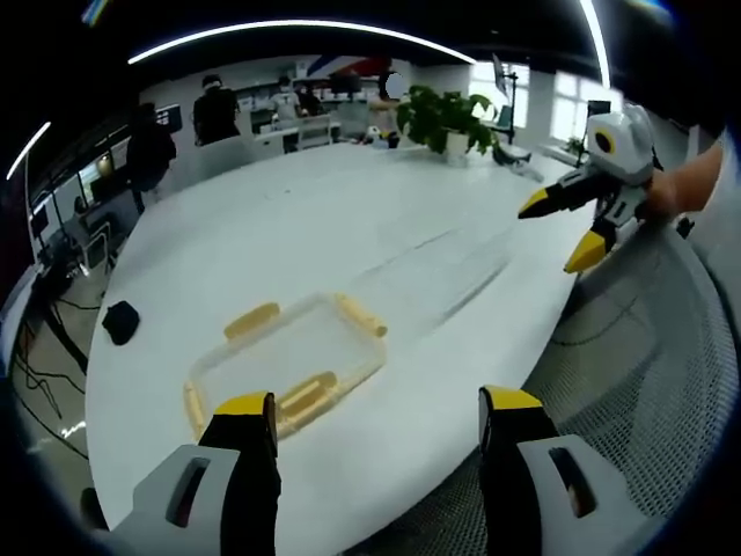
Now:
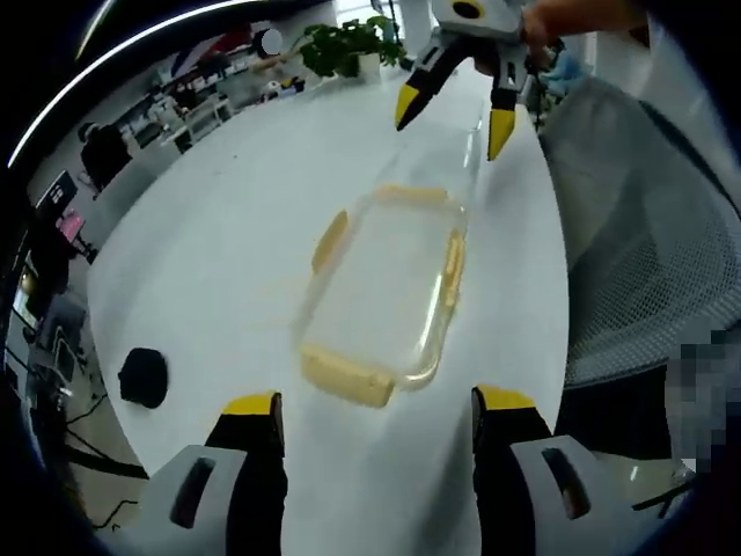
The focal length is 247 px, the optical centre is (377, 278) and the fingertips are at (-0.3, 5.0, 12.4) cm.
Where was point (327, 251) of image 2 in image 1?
[246, 328]
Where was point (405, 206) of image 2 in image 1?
[340, 322]
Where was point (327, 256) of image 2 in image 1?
[245, 331]
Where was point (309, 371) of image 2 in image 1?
[185, 395]
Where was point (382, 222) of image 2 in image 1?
[309, 328]
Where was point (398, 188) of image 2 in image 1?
[346, 302]
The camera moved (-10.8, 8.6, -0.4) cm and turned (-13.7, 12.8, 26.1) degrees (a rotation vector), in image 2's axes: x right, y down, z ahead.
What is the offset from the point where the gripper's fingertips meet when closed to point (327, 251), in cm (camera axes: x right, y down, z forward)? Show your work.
In image 1: (246, 328)
Lens distortion: too large to triangulate
Estimated depth ≈ 19.8 cm
Right of the camera = (x − centre x) × depth / focal length = (327 − 377) × 19.8 / 247 = -4.0 cm
Down from the camera = (y − centre y) × depth / focal length = (251 − 278) × 19.8 / 247 = -2.2 cm
From the fingertips = (right, down, depth) − fingertips = (-4.0, -2.2, 19.8) − (-0.3, 5.0, 12.4) = (-3.7, -7.2, 7.4) cm
Would the fingertips close on that exact spot? no
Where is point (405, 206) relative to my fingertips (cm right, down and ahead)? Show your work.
In image 1: (340, 322)
Lens distortion: small
With the camera's turn undone = (340, 322) rotated by (13.7, -12.8, -26.1) degrees = (295, 290)
Disparity in x = 295 − 405 = -110 px
Pixels from centre = 295 − 377 = -82 px
Depth = (focal length × move right − pixels from centre × move ahead) / disparity = (247 × (-10.8) − (-82) × (-0.4)) / (-110) = (-2667.6 − 32.8) / (-110) = -2700.4 / (-110) = 24.5 cm
Right of the camera ≈ 3.0 cm
Down from the camera ≈ -7.4 cm
From the fingertips = (right, down, depth) − fingertips = (3.0, -7.4, 24.5) − (-0.3, 5.0, 12.4) = (3.3, -12.4, 12.1) cm
Would the fingertips close on that exact spot? no
